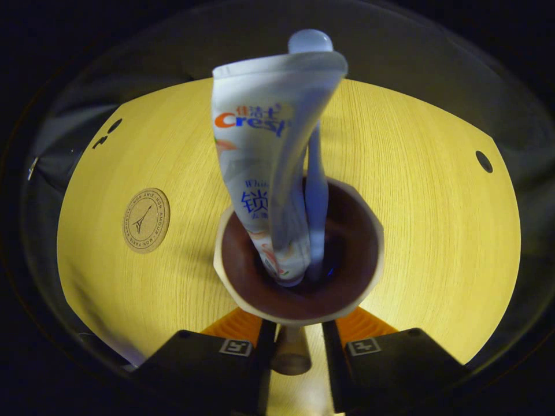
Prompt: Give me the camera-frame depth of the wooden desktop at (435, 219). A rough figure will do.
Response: about 16 cm

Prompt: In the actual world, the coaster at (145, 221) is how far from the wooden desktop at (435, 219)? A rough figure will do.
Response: about 36 cm

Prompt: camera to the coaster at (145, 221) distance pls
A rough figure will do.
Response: about 19 cm

